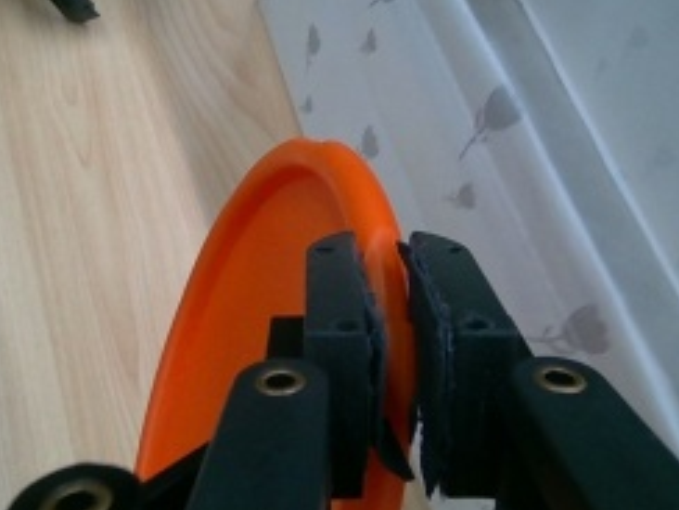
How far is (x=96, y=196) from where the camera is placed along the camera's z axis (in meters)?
0.382

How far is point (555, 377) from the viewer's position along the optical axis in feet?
0.248

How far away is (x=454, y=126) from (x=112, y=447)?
245 mm

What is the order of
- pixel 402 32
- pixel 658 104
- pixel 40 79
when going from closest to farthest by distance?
pixel 402 32
pixel 40 79
pixel 658 104

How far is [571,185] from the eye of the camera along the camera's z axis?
1.667ft

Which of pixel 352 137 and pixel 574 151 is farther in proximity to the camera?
pixel 574 151

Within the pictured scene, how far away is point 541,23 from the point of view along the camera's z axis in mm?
570

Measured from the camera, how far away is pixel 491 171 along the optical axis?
0.256 m

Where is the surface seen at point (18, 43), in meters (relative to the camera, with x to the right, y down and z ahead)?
(-0.222, -0.146, 0.410)

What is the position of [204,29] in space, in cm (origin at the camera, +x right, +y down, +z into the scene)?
(-10.5, -17.5, 46.2)

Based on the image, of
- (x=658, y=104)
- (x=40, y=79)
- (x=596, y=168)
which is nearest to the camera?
(x=40, y=79)

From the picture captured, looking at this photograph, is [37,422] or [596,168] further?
[596,168]

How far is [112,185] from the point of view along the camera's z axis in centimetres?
38.8

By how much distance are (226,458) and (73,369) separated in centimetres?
31.3

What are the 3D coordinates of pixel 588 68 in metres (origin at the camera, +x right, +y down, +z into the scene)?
(0.221, -0.166, 0.534)

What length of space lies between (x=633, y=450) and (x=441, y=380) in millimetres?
25

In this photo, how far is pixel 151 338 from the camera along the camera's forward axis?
14.08 inches

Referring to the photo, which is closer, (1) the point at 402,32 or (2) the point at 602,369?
(2) the point at 602,369

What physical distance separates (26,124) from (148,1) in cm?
14.2

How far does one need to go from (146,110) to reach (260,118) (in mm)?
81

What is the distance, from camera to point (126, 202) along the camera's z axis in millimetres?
387

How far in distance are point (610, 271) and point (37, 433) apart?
41.7cm

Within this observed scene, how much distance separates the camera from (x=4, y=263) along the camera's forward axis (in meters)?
0.349
